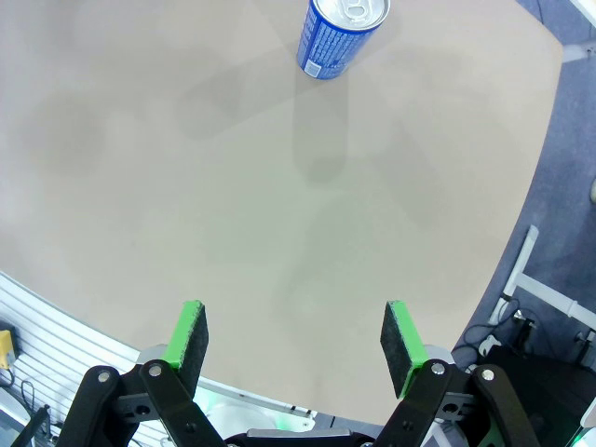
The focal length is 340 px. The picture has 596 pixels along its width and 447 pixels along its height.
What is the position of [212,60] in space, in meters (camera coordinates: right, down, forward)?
(-0.087, -0.172, 0.306)

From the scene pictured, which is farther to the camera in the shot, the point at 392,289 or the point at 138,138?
the point at 392,289

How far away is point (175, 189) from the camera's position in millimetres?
327

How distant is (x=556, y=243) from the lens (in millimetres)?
1313

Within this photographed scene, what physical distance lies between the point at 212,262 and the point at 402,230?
0.20 metres

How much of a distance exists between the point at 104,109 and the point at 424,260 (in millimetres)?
389

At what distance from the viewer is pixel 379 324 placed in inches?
14.61

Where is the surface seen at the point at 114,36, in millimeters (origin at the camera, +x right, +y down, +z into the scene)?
(-205, -214, 292)

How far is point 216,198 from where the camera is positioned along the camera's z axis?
0.33m

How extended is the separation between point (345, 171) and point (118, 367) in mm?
490

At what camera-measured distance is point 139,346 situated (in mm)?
358

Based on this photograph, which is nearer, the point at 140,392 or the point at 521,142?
the point at 140,392

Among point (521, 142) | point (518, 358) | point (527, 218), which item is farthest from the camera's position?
point (527, 218)

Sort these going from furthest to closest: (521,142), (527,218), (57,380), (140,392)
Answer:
(527,218), (57,380), (521,142), (140,392)

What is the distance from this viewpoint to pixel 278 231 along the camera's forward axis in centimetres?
34.1

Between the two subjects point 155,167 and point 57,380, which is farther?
point 57,380

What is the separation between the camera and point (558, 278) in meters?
1.35

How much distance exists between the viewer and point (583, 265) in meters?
1.36

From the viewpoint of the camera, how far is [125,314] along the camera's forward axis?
13.70 inches

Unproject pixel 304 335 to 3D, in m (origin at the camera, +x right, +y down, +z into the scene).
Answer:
(0.006, 0.119, 0.365)

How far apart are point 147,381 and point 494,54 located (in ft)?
1.46

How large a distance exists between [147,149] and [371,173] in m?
0.23

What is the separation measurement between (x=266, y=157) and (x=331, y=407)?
0.32m
